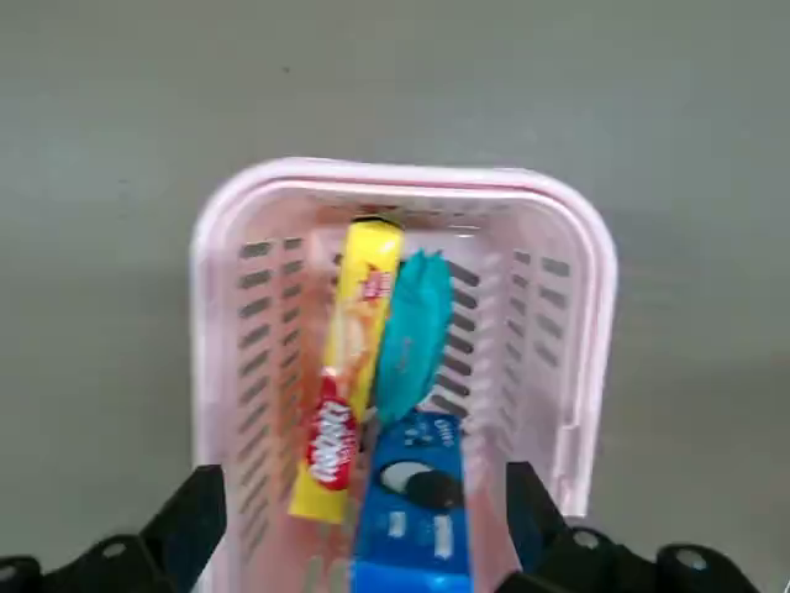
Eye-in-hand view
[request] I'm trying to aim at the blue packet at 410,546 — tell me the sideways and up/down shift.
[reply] Right 15 mm; down 78 mm
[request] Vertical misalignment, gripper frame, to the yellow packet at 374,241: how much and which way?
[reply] Up 73 mm
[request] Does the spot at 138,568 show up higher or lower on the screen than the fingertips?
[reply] Lower
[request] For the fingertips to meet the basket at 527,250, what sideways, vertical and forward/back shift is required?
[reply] Right 93 mm; up 68 mm; forward 164 mm
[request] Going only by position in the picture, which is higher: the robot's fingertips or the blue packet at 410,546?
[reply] The robot's fingertips
